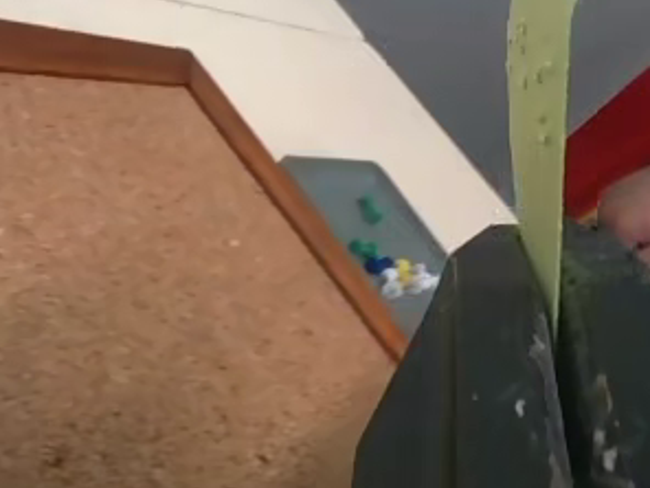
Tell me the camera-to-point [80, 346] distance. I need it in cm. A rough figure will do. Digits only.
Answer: 19
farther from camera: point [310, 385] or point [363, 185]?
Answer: point [363, 185]
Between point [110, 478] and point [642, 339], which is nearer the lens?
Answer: point [642, 339]
